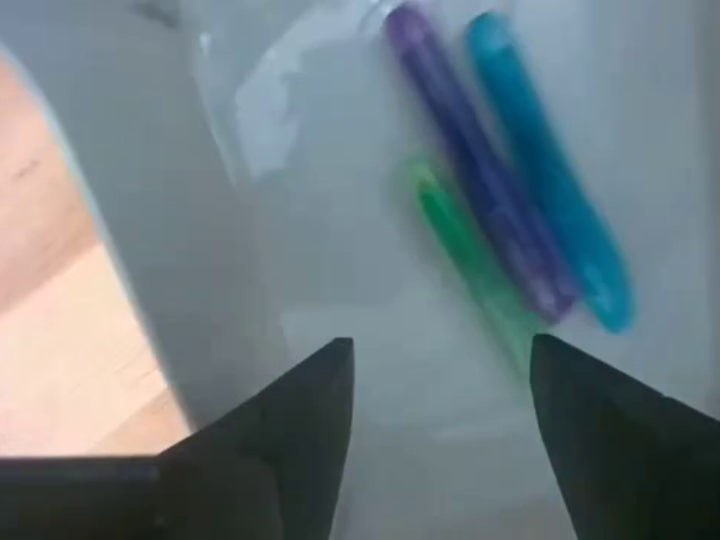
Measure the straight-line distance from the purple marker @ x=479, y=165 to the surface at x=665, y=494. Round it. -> Approx. 8 cm.
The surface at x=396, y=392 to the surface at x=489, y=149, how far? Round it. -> Approx. 7 cm.
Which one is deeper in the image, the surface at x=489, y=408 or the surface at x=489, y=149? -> The surface at x=489, y=408.
